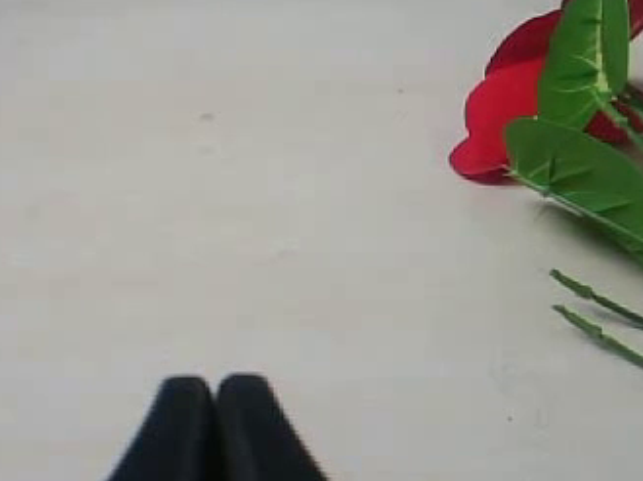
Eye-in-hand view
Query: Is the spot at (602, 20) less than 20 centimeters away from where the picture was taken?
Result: Nope
